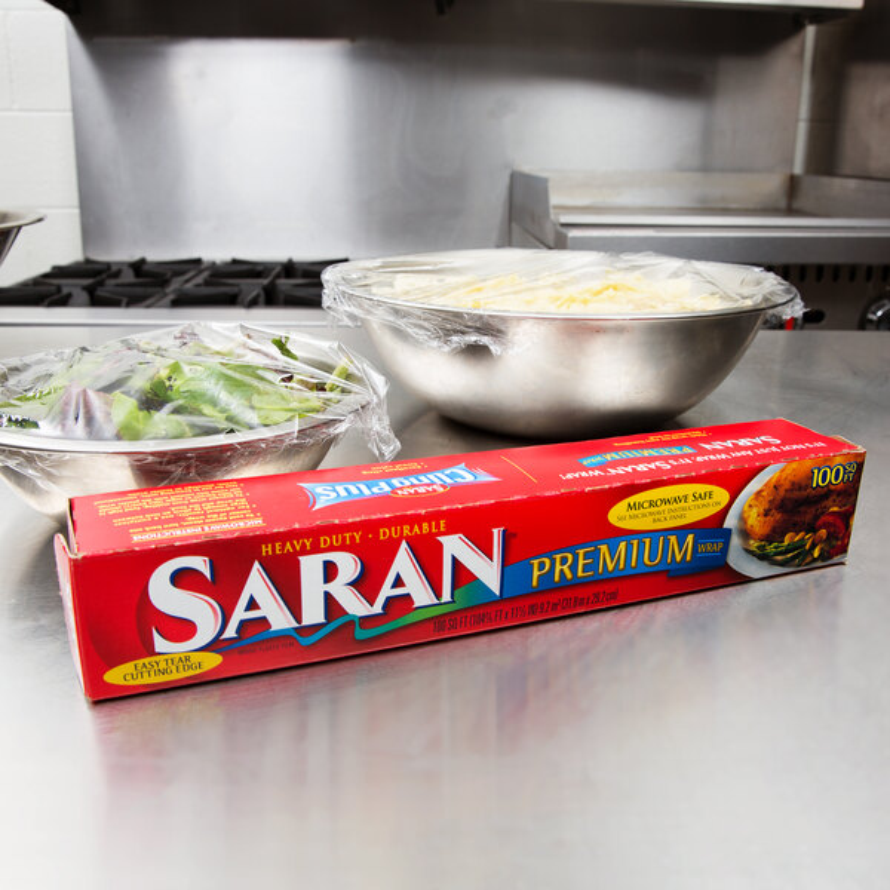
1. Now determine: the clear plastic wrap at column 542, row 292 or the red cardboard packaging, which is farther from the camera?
the clear plastic wrap
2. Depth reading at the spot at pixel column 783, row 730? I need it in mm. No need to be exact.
551mm
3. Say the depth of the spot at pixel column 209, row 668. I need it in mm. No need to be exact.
565mm
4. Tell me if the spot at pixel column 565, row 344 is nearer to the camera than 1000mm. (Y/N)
Y
